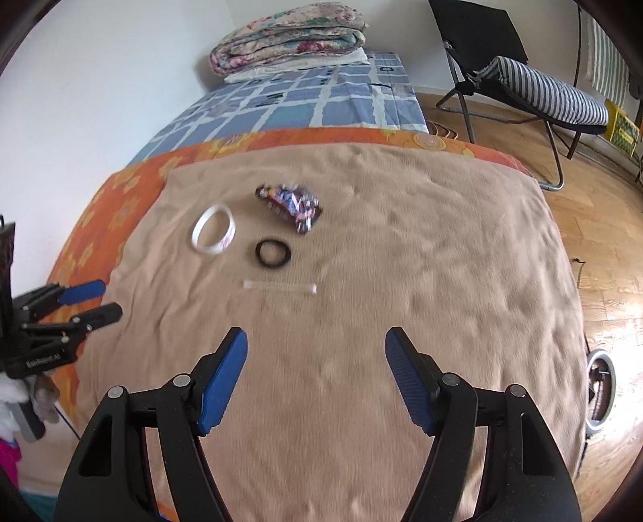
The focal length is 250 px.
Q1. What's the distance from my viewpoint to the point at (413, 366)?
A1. Roughly 8 cm

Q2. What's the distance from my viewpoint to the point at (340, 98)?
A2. Roughly 55 cm

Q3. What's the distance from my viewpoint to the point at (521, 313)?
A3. Roughly 18 cm

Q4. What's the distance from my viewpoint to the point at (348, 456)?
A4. Roughly 15 cm

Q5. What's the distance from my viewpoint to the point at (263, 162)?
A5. Roughly 35 cm

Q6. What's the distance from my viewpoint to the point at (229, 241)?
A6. Roughly 28 cm

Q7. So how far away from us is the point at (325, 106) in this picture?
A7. Roughly 53 cm

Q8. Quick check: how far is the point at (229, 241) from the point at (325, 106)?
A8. Roughly 47 cm

